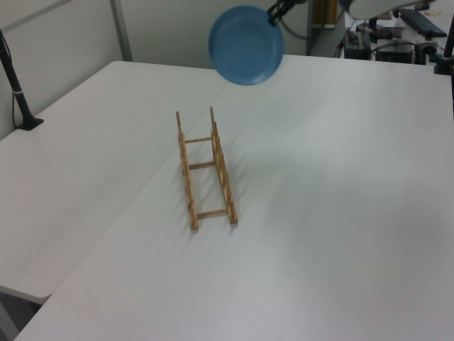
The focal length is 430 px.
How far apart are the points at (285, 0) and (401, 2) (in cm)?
26.4
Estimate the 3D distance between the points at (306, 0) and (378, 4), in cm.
20.4
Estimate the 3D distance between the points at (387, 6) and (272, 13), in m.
0.275
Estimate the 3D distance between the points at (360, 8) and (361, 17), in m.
0.028
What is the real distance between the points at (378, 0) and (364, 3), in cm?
2.5
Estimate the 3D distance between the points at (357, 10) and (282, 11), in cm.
25.2
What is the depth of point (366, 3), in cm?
81.2
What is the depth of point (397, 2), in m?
0.814
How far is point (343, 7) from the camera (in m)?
0.851
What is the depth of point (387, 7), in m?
0.823
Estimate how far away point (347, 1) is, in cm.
82.8
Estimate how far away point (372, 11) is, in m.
0.826
